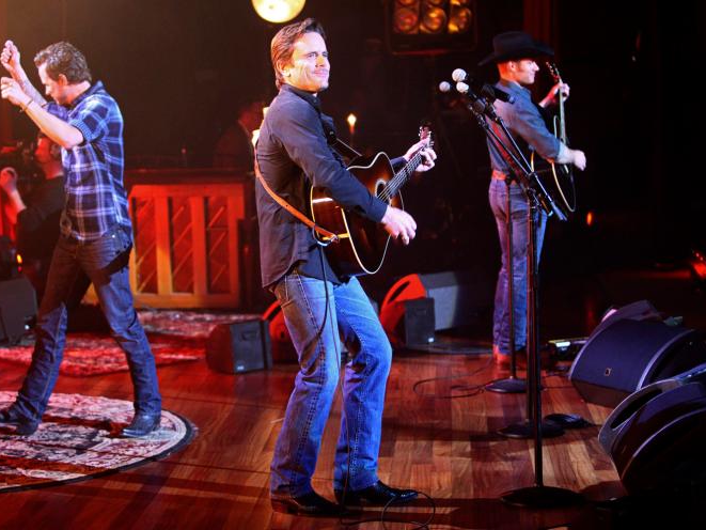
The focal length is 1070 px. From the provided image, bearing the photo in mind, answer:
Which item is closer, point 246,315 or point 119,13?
point 246,315

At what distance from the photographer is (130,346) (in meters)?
5.04

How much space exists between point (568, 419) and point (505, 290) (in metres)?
1.45

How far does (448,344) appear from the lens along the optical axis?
297 inches

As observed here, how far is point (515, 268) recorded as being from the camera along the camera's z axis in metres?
6.39

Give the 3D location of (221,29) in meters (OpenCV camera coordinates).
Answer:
(-1.49, -2.68, 12.11)

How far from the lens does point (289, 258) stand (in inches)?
151

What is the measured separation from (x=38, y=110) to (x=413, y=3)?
14.0ft

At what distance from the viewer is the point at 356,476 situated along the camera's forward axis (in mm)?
4062

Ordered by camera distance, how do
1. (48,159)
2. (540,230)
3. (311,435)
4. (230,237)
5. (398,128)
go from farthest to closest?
(398,128) > (230,237) > (48,159) > (540,230) > (311,435)

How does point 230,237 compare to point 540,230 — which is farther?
point 230,237

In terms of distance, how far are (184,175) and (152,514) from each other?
223 inches

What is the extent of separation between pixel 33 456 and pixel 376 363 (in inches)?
71.4

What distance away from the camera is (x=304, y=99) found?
12.4ft

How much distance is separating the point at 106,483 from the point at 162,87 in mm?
8124

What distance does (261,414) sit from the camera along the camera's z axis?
18.5 ft

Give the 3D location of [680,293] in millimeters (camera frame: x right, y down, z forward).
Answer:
(2803, 242, 9108)

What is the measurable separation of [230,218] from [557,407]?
445 centimetres

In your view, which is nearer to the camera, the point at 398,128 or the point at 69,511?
the point at 69,511

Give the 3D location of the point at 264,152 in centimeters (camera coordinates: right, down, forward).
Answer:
(-32, -41, 383)

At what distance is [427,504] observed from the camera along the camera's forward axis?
13.5ft

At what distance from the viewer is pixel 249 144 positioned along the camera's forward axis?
960 centimetres

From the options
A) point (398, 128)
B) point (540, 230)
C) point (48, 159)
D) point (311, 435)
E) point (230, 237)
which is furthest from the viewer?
point (398, 128)
